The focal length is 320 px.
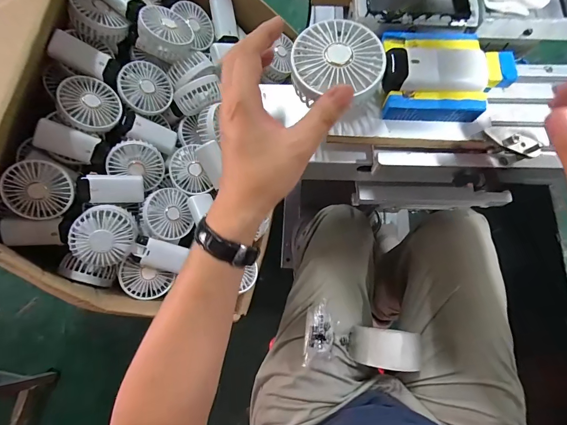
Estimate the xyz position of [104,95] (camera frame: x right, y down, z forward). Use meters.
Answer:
(-0.292, -0.193, 0.528)

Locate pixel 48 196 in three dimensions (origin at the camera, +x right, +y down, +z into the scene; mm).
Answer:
(-355, -24, 489)

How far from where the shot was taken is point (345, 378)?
46.7 cm

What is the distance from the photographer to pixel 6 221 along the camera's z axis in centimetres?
48.9

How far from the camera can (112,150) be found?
52.2 centimetres

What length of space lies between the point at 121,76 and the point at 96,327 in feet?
3.319

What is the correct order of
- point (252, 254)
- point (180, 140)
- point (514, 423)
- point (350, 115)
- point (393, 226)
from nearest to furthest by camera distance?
point (252, 254) → point (350, 115) → point (514, 423) → point (180, 140) → point (393, 226)

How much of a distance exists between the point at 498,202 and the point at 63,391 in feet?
4.441

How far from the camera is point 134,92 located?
1.805 ft

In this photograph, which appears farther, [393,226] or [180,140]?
[393,226]

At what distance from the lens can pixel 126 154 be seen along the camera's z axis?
535mm

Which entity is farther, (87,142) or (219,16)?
(219,16)

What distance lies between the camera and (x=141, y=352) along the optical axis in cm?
29.2

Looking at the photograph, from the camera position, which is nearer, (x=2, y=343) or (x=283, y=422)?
(x=283, y=422)

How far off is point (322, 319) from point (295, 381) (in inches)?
4.01

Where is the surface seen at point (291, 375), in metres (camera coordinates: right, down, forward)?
(0.012, 0.236, 0.464)

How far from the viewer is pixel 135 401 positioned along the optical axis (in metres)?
0.275

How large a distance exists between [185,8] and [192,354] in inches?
24.09

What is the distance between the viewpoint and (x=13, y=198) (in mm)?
474

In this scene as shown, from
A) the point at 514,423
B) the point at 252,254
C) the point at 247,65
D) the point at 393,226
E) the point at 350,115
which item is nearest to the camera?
the point at 247,65

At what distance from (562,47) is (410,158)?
1.592m

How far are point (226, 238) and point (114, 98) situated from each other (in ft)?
1.345

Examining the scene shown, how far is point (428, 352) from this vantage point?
46.9 cm
